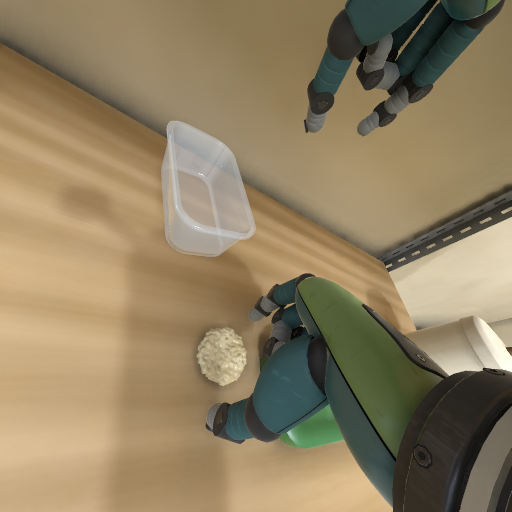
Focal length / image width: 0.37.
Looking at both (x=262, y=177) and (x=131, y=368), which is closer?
(x=131, y=368)

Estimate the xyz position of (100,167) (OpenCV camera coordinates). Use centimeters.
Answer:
(-16.7, -9.5, 22.6)

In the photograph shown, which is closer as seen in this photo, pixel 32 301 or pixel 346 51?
pixel 346 51

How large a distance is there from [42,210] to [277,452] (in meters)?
0.29

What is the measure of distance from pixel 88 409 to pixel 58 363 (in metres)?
0.04

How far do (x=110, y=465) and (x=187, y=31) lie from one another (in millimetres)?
403

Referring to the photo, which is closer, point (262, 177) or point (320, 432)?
point (320, 432)

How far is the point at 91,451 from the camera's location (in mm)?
126

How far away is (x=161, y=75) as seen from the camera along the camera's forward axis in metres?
0.27

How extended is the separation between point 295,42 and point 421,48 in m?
0.17

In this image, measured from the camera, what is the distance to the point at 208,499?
145 millimetres

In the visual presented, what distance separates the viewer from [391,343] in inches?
3.05

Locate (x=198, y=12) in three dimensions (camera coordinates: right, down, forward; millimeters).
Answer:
(-63, -268, 232)

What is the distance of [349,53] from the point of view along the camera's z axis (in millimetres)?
122

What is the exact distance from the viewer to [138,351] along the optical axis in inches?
6.46

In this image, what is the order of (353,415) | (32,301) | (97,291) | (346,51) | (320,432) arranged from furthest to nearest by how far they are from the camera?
(320,432) → (97,291) → (32,301) → (346,51) → (353,415)

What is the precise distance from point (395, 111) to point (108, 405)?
30.7 cm

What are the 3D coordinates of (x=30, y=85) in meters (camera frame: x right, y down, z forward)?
(-0.241, -0.182, 0.225)

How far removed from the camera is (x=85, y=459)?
0.12m

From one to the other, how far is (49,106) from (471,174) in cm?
68.6

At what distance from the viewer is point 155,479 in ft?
0.44

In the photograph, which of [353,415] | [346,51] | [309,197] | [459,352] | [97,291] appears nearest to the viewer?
[353,415]

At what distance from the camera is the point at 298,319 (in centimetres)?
16.2
